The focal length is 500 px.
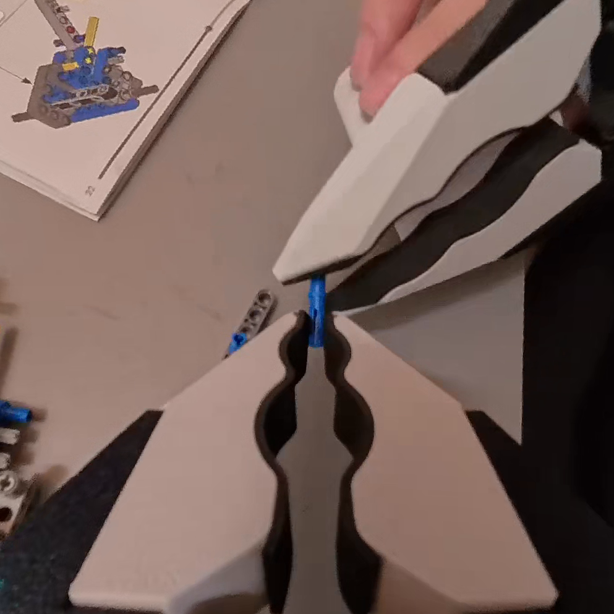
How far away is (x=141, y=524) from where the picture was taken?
71mm

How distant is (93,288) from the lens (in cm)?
19.6

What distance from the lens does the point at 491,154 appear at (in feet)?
0.75

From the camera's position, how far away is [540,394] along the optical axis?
0.23 meters

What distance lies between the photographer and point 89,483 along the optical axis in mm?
79

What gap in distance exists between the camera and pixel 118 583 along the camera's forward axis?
62mm

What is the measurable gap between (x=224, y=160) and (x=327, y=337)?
0.13 m

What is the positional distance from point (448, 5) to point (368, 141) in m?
0.04

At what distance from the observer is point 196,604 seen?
0.06 m

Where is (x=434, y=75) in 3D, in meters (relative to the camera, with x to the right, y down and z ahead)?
(0.031, -0.053, 0.126)

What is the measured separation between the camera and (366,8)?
164 mm

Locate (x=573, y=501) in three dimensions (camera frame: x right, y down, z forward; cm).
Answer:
(4.2, 3.1, 7.4)

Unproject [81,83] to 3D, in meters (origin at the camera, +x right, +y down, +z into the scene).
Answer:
(-0.092, -0.089, 0.223)

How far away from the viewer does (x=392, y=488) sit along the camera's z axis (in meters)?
0.08
